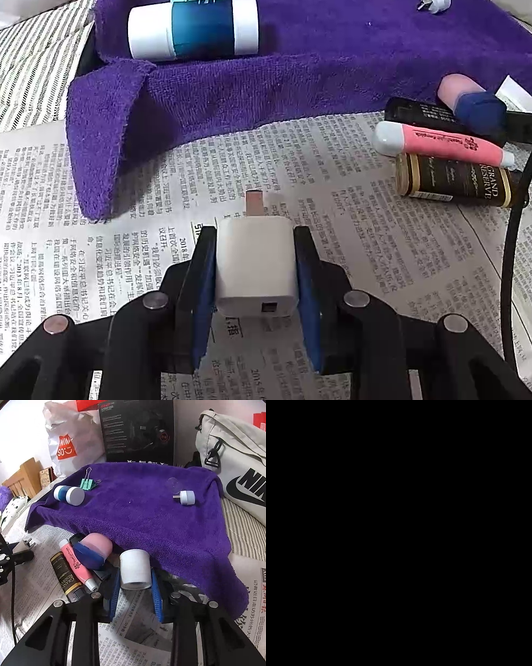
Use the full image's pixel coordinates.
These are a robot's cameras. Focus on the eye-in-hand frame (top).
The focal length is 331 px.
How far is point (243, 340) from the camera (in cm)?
10.2
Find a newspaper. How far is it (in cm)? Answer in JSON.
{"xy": [45, 211], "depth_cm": 13.1}
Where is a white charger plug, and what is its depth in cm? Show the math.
Pixel: (256, 272)
Endpoints: (215, 254), (296, 254)
Size in pixels = 296 - 215 = 81 px
Physical size: about 2.5 cm
Distance = focal length * physical size / size in pixels = 331 * 2.5 / 81 = 10.2 cm
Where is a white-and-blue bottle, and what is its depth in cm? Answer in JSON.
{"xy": [193, 28], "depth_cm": 17.3}
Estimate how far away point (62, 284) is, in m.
0.110
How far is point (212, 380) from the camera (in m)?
0.091
